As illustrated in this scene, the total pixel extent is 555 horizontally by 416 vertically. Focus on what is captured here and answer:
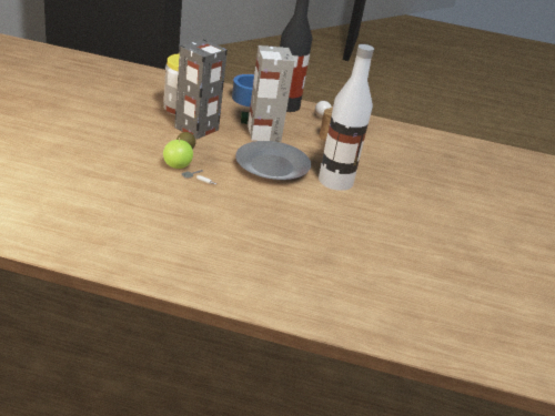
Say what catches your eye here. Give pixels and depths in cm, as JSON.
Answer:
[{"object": "plate", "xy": [273, 160], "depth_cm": 145.3}, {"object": "box", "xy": [270, 93], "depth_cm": 146.2}, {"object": "bottle", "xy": [299, 47], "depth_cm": 157.9}]

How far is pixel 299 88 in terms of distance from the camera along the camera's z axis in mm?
1646

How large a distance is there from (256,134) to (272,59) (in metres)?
0.18

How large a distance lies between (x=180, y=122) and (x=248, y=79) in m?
0.29

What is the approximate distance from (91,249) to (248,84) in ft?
2.49

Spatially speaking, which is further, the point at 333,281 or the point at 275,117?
the point at 275,117

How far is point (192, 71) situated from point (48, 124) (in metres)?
0.34

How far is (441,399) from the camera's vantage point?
2168 millimetres

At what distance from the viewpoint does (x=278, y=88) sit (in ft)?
4.78

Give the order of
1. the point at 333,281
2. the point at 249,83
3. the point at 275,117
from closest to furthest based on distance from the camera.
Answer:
1. the point at 333,281
2. the point at 275,117
3. the point at 249,83

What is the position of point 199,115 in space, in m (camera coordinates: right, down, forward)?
(-0.173, -0.204, 1.456)

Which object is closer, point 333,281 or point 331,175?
point 333,281

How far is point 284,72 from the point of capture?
1.44m

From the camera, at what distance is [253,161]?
1437 millimetres

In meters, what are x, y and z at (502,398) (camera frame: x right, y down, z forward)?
(0.335, 0.285, 1.001)

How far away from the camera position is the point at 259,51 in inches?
57.42

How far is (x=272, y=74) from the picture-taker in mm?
1437

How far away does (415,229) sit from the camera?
131.5cm
